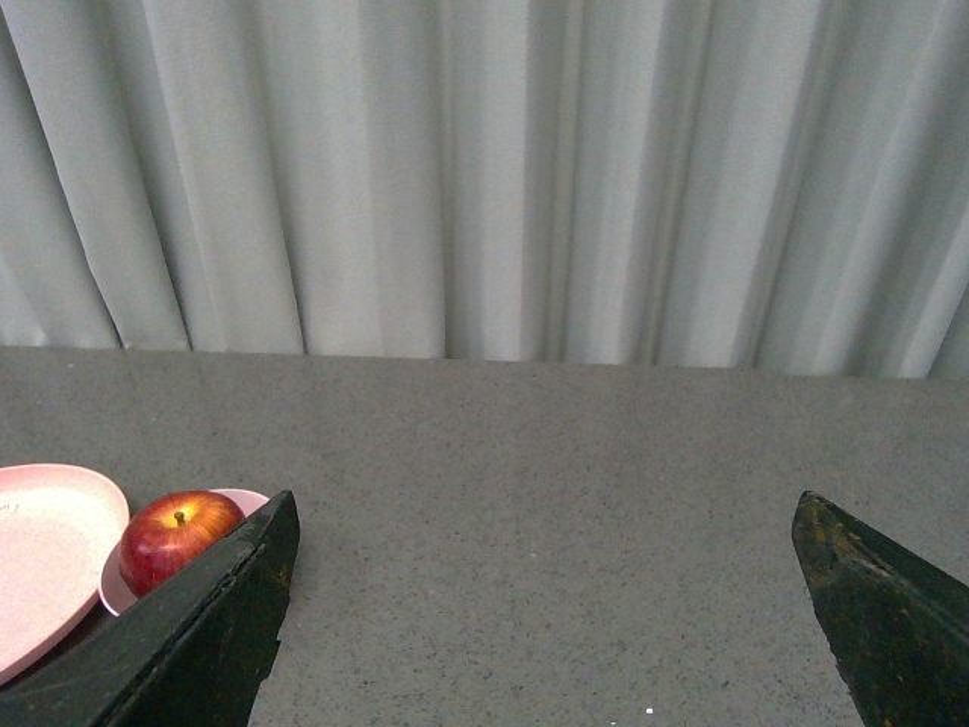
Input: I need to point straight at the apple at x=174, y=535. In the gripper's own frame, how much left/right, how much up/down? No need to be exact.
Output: You'd move 8 inches left and 8 inches down.
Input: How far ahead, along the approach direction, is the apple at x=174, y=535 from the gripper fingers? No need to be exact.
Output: Approx. 8 inches.
